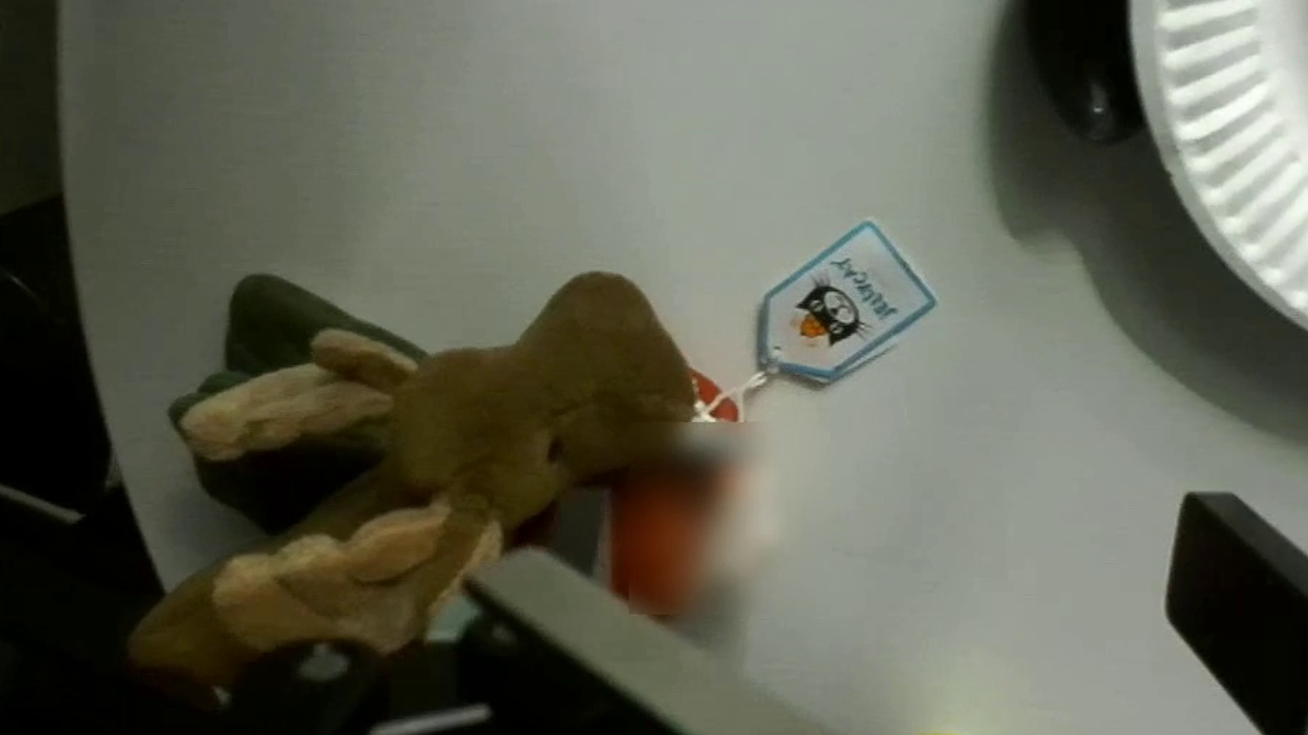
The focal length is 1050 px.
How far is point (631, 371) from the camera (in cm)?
24.8
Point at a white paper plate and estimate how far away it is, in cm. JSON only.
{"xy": [1225, 73], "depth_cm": 25.5}
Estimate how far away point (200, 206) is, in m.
0.353
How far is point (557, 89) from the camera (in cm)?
30.5
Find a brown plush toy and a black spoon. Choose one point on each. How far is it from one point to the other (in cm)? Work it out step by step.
Brown plush toy: pixel (490, 418), depth ≈ 24.4 cm
Black spoon: pixel (1081, 15), depth ≈ 25.6 cm
Offset across the image ≈ 17.2 cm
Depth offset = 25.6 - 24.4 = 1.2 cm
Distance = √(offset across the image² + depth offset²) = √(17.2² + 1.2²) = 17.2 cm
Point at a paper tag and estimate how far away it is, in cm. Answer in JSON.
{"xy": [844, 305], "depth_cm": 31.2}
